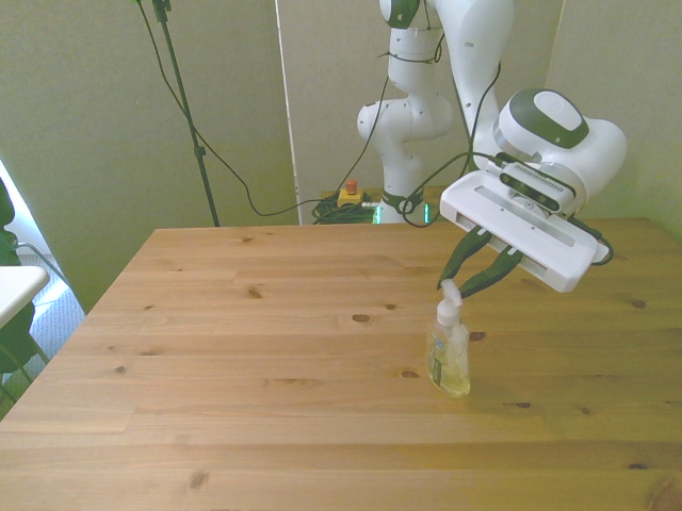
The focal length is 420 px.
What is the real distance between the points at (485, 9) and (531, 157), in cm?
24.5
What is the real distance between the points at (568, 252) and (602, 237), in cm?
6.0
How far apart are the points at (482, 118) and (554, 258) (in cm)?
31.1
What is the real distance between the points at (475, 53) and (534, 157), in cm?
21.7
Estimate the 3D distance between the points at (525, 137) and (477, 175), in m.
0.08
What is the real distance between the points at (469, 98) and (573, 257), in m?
0.35
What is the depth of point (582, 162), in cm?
53.7
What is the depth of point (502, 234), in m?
0.51
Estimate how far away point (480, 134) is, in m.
0.69
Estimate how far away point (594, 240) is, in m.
0.49
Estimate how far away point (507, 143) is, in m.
0.58
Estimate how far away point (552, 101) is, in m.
0.55
